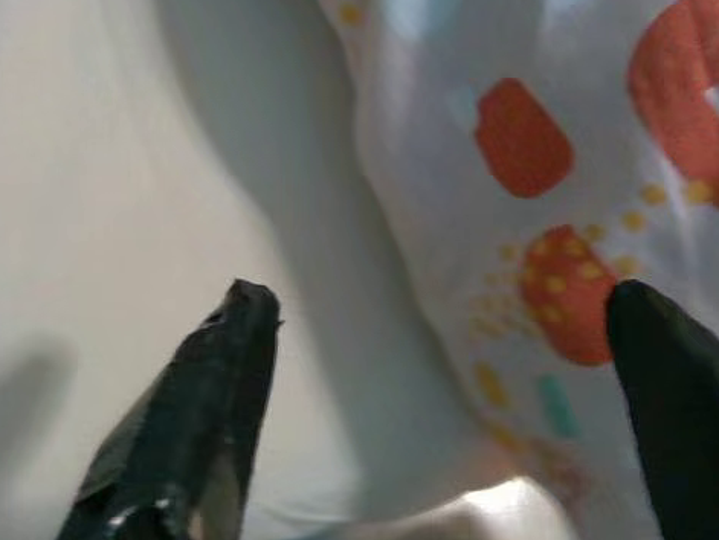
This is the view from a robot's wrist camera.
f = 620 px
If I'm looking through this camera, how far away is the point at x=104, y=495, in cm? 6.7 cm.
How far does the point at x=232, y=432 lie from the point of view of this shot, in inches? 3.1 in.
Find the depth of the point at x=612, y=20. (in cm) 12.3 cm.
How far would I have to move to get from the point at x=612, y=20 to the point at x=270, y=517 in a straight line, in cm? 17.9 cm.
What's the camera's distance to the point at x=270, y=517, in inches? 8.3 in.
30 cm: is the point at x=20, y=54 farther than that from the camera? Nope.
